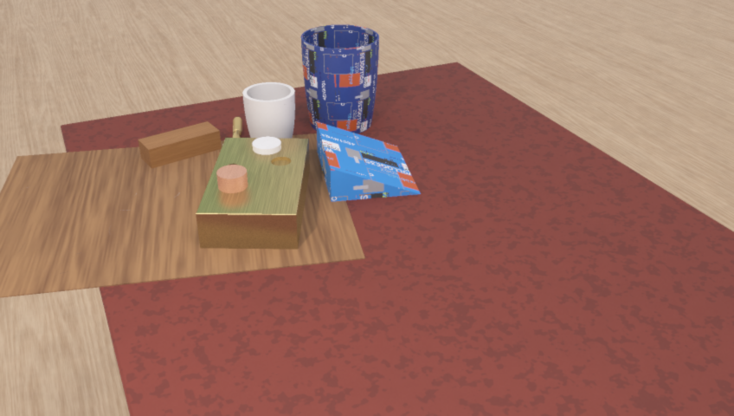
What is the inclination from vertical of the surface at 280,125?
5°.
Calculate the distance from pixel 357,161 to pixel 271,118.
11.0 cm.
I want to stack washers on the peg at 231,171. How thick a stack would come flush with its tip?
1.5 cm.
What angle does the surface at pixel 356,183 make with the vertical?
0°.
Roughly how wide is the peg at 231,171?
2.8 cm.
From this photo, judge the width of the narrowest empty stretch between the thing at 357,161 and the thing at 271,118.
2.6 cm.
